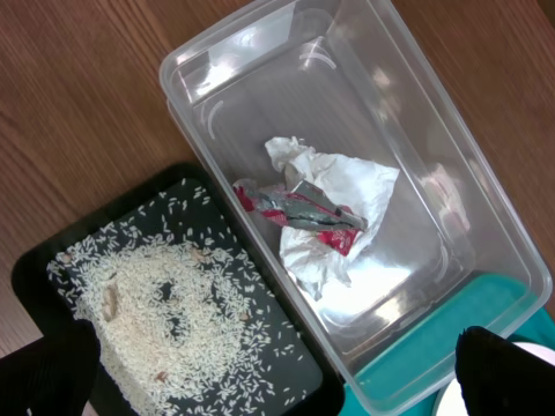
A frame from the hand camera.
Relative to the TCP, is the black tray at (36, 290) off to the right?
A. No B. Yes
A. No
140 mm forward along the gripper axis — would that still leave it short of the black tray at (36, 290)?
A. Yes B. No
A. Yes
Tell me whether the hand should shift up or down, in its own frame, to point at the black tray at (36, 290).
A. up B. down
B. down
